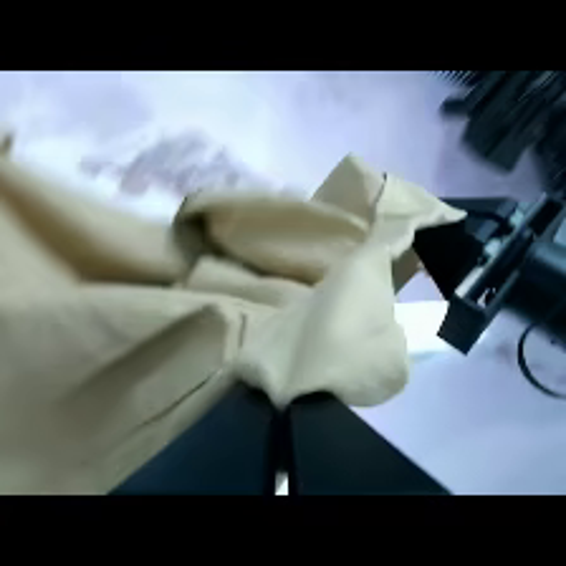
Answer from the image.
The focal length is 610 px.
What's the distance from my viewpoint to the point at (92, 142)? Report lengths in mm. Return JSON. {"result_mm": 593}
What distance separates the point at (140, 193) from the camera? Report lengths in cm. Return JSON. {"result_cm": 59.9}
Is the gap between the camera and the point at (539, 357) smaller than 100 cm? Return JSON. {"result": true}
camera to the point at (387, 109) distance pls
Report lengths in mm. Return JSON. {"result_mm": 893}
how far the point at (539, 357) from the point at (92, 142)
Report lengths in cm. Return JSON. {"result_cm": 63.3}
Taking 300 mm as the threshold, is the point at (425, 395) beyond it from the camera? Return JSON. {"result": true}
